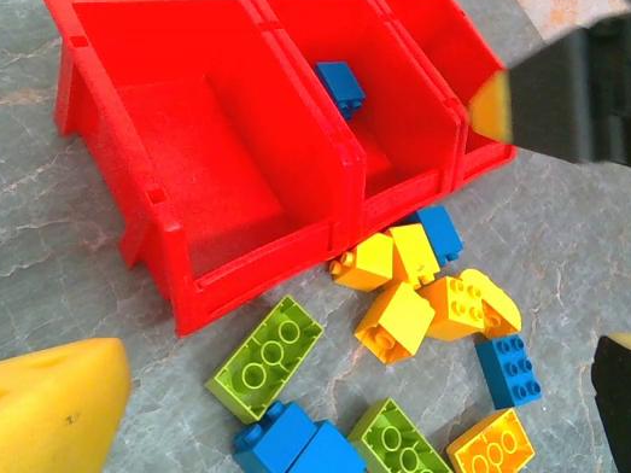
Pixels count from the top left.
Can you tell me which is farther away, the orange-yellow brick near x=393, y=328 or the green brick near x=251, y=379?
a. the orange-yellow brick
b. the green brick
a.
Give the depth of the blue brick near x=506, y=365 relative to the camera.
a. 19.5 centimetres
b. 34.6 centimetres
c. 61.5 centimetres
b.
Can u tell how long the green brick near x=251, y=379 is
a. 25.5 centimetres
b. 6.6 centimetres
c. 13.0 centimetres
b.
Not the length, the width: how wide is the orange-yellow brick near x=393, y=328?
a. 9.5 centimetres
b. 18.7 centimetres
c. 4.9 centimetres
c.
What's the as-the-crow-flies distance from the orange-yellow brick near x=393, y=328 to the green brick near x=251, y=379?
a. 13.4 centimetres
b. 9.2 centimetres
b.
Set the gripper width for the green brick near x=251, y=379: how wide is it?
a. 4.8 centimetres
b. 3.3 centimetres
c. 1.5 centimetres
d. 2.2 centimetres
b.
